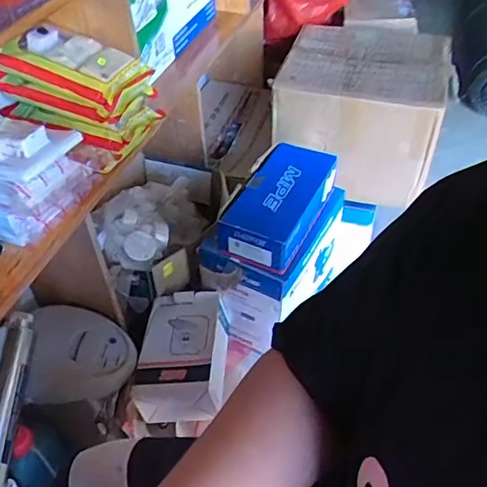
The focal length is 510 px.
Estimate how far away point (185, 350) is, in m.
0.969
